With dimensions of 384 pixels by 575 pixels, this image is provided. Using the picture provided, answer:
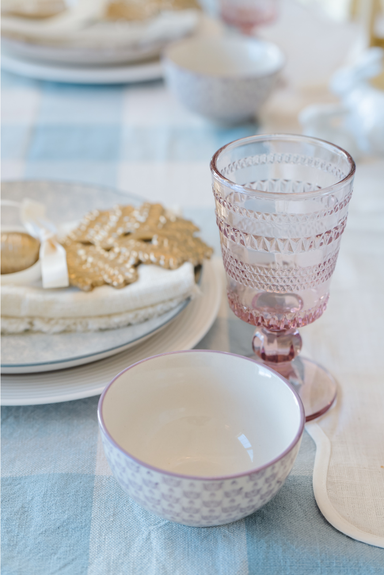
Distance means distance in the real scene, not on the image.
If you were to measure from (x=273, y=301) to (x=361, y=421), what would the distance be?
4.5 inches

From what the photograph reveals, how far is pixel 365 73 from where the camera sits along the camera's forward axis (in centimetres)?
72

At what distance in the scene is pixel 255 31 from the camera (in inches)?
42.7

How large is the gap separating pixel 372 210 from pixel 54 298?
441 millimetres

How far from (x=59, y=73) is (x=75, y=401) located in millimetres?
704

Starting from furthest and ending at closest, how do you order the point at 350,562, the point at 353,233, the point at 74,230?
the point at 353,233 > the point at 74,230 > the point at 350,562

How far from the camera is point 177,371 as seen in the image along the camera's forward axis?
0.36 meters

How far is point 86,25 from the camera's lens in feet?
3.09

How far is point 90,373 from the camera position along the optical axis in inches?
16.6

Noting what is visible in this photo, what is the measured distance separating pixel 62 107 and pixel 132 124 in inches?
5.2

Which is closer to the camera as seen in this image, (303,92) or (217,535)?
(217,535)

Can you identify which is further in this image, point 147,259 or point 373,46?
point 373,46

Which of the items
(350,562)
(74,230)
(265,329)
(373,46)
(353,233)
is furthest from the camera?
(373,46)

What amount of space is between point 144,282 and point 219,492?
0.21 meters

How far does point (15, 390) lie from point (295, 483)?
0.21m

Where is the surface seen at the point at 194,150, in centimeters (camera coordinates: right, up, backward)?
(0, 21, -80)

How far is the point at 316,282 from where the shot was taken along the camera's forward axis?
14.7 inches

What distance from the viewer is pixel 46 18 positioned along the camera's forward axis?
954 mm

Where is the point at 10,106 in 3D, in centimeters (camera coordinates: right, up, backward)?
(-31, 31, -89)

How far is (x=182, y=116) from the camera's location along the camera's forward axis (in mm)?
889

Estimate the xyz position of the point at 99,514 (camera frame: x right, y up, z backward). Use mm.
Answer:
(-58, -142, -332)

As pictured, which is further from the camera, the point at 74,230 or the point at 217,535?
the point at 74,230

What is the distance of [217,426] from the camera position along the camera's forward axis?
37 cm
